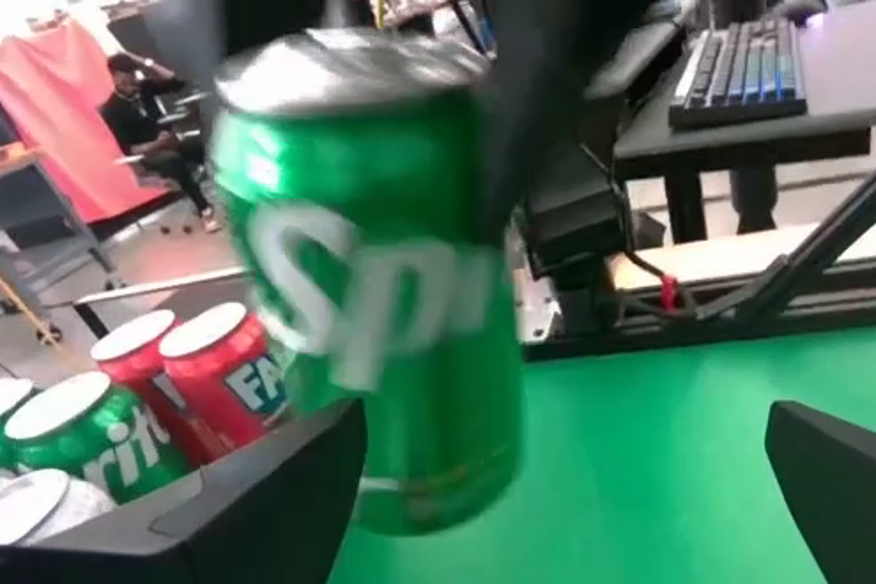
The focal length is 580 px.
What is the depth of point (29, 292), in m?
3.340
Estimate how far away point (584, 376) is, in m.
0.481
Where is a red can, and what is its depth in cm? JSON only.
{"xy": [222, 368], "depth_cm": 33.7}
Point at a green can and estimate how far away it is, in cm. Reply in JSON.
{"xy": [347, 124], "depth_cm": 9.7}
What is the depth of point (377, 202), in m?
0.102
